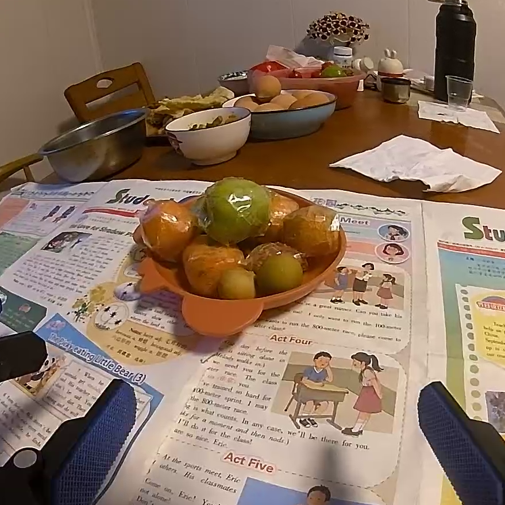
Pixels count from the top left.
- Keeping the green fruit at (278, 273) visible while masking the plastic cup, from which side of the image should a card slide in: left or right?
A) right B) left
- A
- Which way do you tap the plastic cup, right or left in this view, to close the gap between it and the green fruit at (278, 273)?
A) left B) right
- A
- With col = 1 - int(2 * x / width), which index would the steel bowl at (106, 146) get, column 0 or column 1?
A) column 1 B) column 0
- A
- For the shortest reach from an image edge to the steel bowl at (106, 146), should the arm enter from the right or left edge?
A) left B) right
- A
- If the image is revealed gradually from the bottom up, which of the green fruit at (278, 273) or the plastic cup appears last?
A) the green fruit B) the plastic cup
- B
